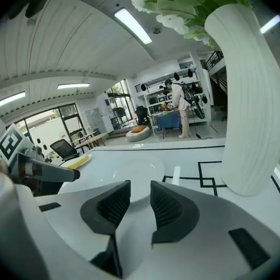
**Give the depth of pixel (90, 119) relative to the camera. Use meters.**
about 3.75 meters

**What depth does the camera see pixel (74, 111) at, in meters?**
about 3.55 meters

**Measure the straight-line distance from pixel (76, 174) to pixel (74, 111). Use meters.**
about 5.01 meters

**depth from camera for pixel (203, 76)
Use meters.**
about 1.86 meters

